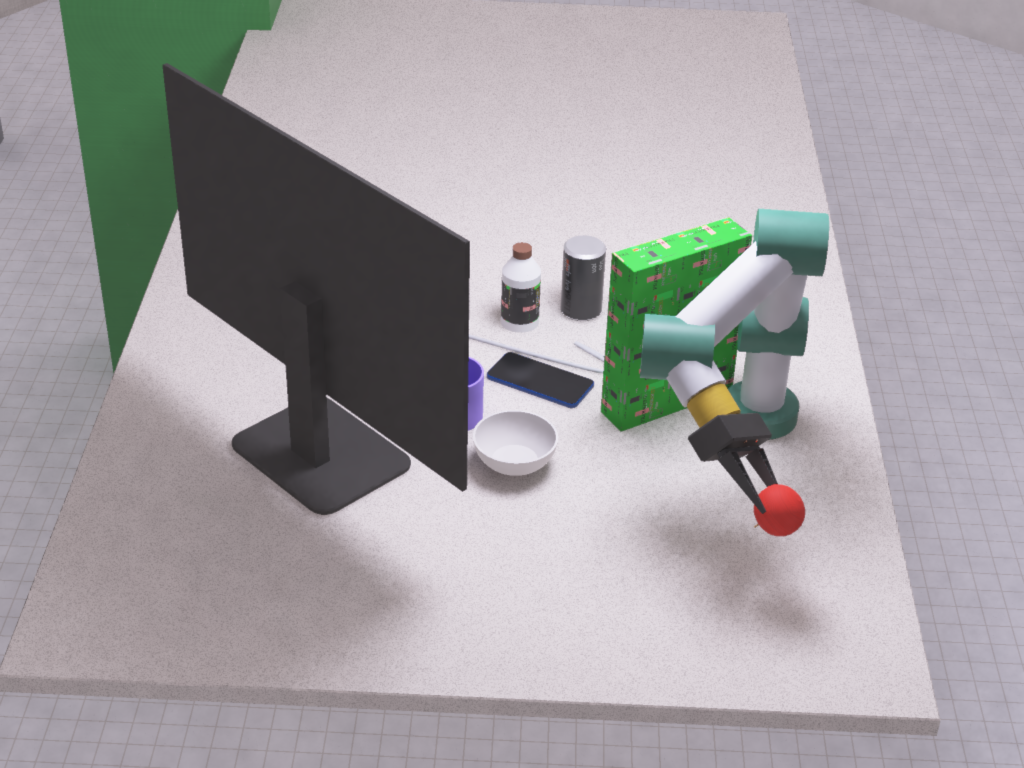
Find the depth of the can located at (583, 277). Answer: 8.4 feet
I'm wondering how far the monitor located at (324, 301) is from the can located at (583, 277). Answer: 1.8 feet
What's the distance from my viewpoint to the bottle located at (520, 290)? Answer: 8.4 feet
Depth estimate for the monitor located at (324, 301), please. Answer: 7.1 feet
Give me the direct distance from point (574, 187) to point (318, 414). Answer: 2.9 feet
